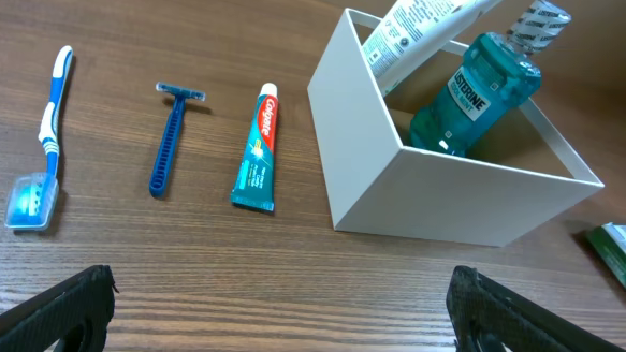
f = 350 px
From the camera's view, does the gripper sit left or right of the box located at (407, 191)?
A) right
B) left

B

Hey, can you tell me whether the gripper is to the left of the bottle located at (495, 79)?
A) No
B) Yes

B

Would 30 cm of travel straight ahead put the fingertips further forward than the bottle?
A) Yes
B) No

A

